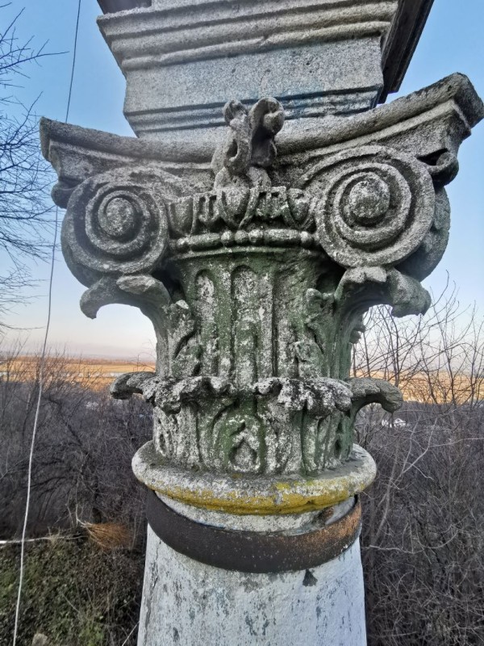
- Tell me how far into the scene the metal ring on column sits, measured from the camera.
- 22.5 inches
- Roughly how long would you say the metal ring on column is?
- 10.7 inches
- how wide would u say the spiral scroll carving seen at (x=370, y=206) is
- 6.4 inches
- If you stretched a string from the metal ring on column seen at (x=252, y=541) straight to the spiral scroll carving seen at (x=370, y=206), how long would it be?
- 18.9 inches
